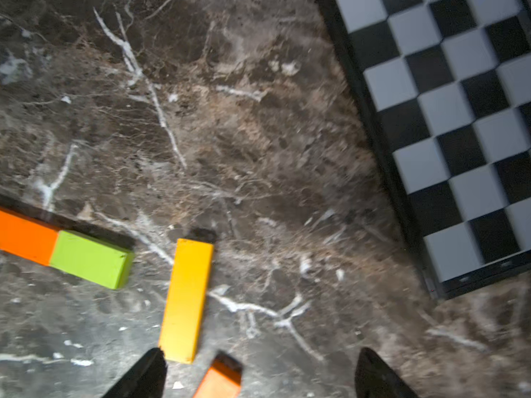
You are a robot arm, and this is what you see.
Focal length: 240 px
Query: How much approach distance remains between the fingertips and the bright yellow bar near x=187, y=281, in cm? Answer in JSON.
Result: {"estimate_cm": 9.3}
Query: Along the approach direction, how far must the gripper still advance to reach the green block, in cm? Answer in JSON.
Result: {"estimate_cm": 10.3}
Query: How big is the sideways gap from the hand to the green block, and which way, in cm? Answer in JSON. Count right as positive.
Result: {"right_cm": -14.5}
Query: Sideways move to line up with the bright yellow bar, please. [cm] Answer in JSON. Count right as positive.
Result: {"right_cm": -5.8}
